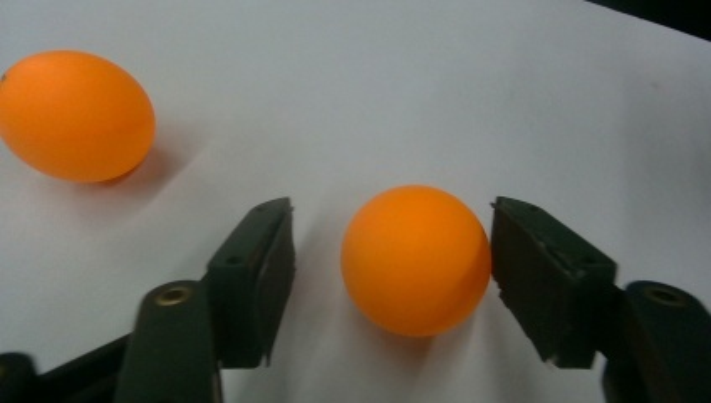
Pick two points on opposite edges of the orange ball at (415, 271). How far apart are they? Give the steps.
Actual size ~ 3.8 cm
Opposite edges: (415, 185), (415, 334)
Apparent size = 334 - 185 = 149 px
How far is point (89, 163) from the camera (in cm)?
10.8
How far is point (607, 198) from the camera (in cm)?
15.3
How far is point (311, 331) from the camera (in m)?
0.106
